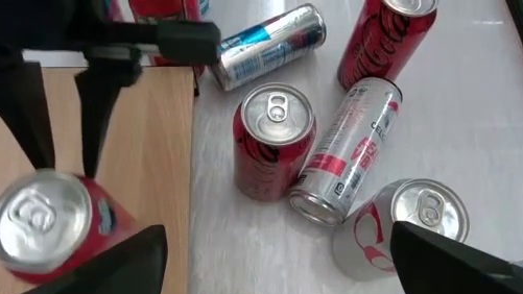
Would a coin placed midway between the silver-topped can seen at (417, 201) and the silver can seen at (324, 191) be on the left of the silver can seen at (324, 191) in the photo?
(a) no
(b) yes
a
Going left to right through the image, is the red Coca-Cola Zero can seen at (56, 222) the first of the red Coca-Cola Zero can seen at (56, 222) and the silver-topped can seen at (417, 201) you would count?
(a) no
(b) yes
b
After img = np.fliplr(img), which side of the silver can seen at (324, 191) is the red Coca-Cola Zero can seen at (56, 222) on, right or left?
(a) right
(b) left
a
